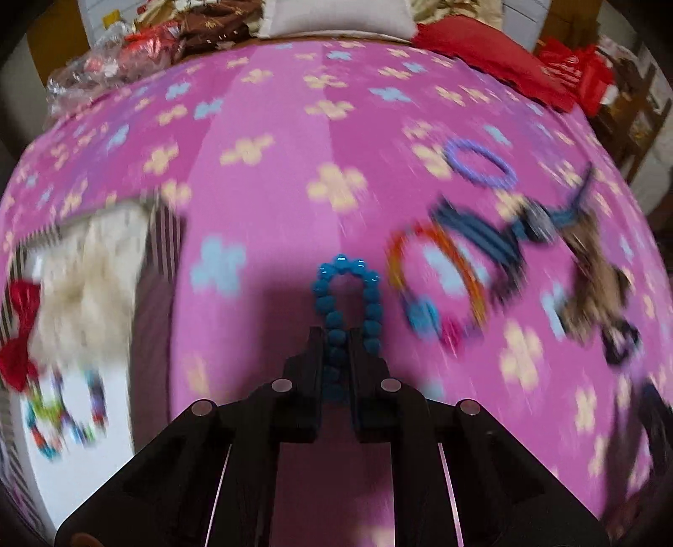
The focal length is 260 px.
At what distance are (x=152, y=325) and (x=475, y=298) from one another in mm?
181

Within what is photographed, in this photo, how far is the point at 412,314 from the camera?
0.436 feet

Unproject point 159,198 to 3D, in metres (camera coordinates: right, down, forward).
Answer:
(-0.098, -0.043, 0.118)

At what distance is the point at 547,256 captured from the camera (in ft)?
0.517

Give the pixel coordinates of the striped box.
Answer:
(164,235)

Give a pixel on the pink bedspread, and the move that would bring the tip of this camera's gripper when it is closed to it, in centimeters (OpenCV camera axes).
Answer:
[274,105], offset (-5.9, -20.5, 8.5)

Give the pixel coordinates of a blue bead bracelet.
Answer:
[347, 294]

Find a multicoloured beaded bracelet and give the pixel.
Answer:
(63, 416)

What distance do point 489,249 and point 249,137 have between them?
0.207 metres

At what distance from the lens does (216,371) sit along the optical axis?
0.120m

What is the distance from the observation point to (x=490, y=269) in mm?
150

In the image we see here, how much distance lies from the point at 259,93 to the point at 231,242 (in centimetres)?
20.0

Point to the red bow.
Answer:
(17, 361)

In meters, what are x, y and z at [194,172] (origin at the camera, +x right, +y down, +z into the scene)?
(-0.112, -0.083, 0.175)

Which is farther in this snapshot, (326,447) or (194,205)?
(194,205)

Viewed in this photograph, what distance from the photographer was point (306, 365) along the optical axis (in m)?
0.081

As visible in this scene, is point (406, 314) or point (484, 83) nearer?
point (406, 314)

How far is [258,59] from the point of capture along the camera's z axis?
0.924 ft

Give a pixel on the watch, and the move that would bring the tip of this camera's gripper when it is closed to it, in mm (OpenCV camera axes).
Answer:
(539, 223), offset (166, -76, 26)

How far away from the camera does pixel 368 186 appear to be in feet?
0.564

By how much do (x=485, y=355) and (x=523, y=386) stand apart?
1.51 inches

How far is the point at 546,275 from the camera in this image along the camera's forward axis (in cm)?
15.1

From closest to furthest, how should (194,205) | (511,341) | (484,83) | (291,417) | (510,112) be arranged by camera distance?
(291,417), (511,341), (194,205), (510,112), (484,83)
